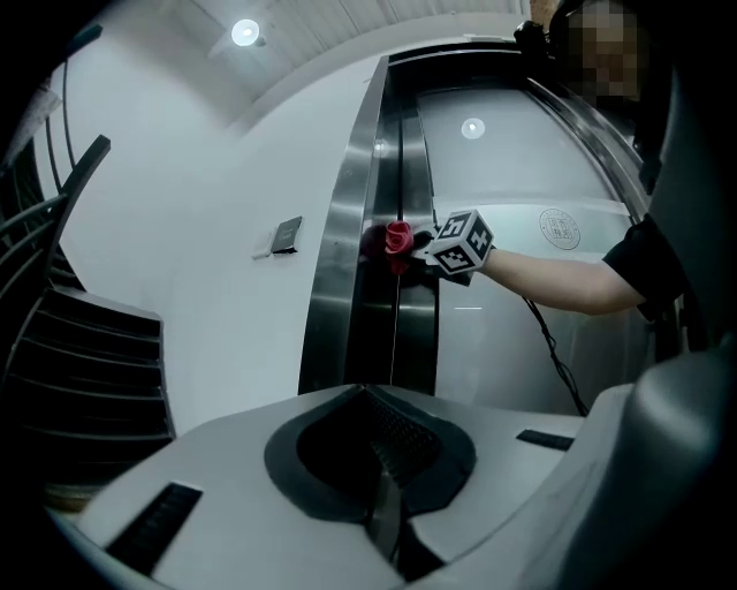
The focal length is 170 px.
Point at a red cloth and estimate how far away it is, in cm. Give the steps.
Location: (400, 239)
Endpoints: (399, 221), (399, 274)
Span in pixels = 274 − 221 = 53 px
Actual span ≈ 11.7 cm
Depth = focal length × actual span ÷ span in pixels = 170 × 11.7 ÷ 53 = 37.5 cm
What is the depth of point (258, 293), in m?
0.423
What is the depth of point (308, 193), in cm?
46.0
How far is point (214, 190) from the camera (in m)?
0.852
